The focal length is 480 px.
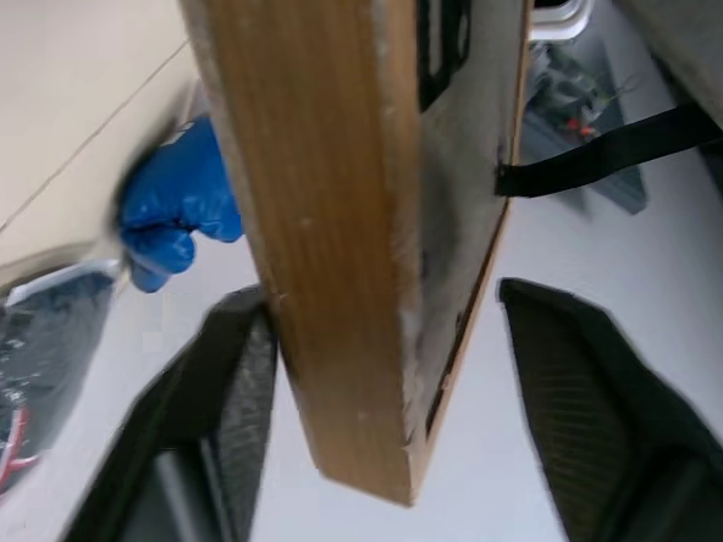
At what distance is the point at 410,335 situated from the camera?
0.263ft

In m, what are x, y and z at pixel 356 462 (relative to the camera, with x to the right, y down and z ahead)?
(-0.001, 0.043, 0.108)

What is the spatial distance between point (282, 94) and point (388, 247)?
0.03m

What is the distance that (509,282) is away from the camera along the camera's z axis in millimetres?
100

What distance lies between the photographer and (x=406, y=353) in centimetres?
8.1

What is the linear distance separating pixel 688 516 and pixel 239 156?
76 mm

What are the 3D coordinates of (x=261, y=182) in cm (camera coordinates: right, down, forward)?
(-1.4, -1.3, 7.0)

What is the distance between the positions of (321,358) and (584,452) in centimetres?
4.4

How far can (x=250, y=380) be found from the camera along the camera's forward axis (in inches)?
2.90

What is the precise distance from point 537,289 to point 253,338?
53mm

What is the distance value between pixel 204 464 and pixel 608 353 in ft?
0.19

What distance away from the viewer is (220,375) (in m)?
0.07

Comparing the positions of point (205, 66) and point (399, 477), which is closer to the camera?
point (205, 66)

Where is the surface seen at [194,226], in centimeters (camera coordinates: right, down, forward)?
(-13.8, -3.7, 39.5)

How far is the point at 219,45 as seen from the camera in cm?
6.1

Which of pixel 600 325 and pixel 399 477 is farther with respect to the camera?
pixel 399 477

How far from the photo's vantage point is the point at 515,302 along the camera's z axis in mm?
96

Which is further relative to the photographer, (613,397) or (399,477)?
(399,477)

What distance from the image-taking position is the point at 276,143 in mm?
66

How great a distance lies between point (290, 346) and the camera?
87 mm
